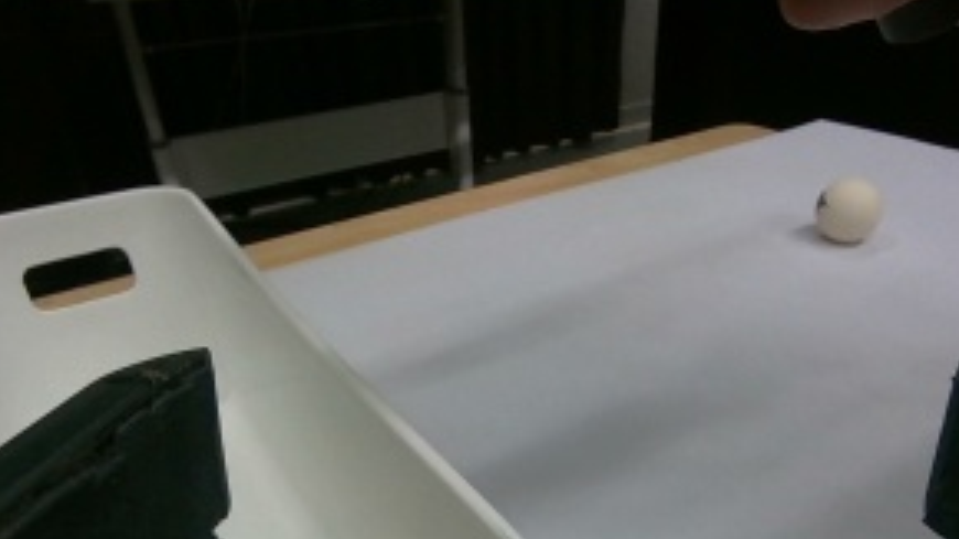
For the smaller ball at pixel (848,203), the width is 37 millimeters.
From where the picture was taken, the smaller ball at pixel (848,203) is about 445 millimeters away.
